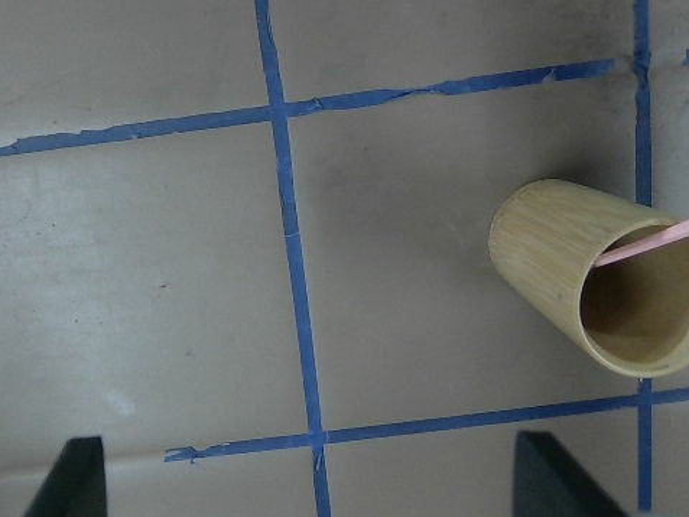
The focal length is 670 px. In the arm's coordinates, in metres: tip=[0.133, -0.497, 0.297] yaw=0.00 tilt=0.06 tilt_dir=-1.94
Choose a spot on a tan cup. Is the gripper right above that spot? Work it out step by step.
Tan cup: pixel (556, 259)
Spot straight below the gripper: (283, 229)
Offset right in the image ~ 0.146 m
Offset up in the image ~ -0.001 m
Image right, in the arm's axes = (cos(yaw), sin(yaw)) = (cos(0.00), sin(0.00)) = (1.000, 0.000)
Image up, in the arm's axes = (-sin(yaw), cos(yaw)) = (0.000, 1.000)
Move = offset right * image right + offset up * image up = 0.146 * (1.000, 0.000) + (-0.001) * (0.000, 1.000) = (0.146, -0.001) m
Goal = tip + move = (0.133, -0.497) + (0.146, -0.001) = (0.279, -0.498) m
Length of the move = sqrt(0.146**2 + (-0.001)**2) = 0.146 m
Lined up (within 0.02 m)? 0.146 >= 0.02, so no
